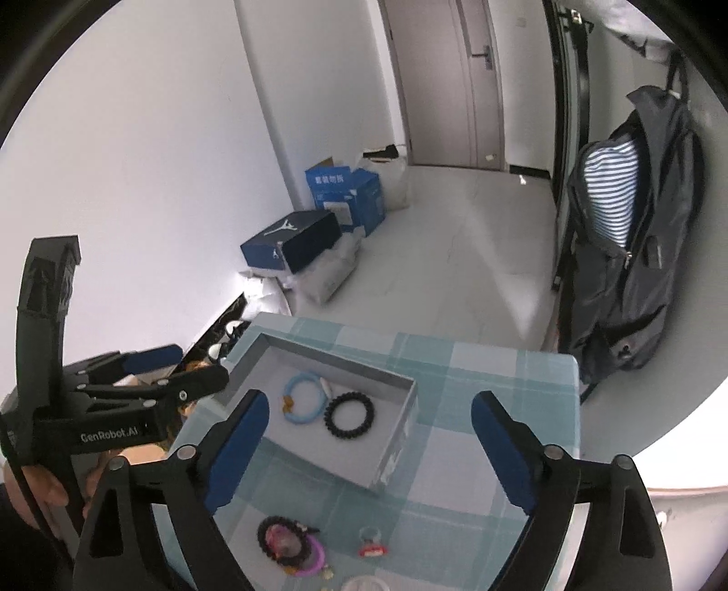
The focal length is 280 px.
What depth would a depth sensor at the camera report for the blue shoebox at pixel <291, 248> in millimetres? Digits only. 959
how far is it the point at <305, 309> to the blue shoebox at pixel <291, 248>
Report lengths in millimetres. Digits only. 242
So how far is the point at <420, 303> from the point at <368, 541> in millimetres? Digits only. 862
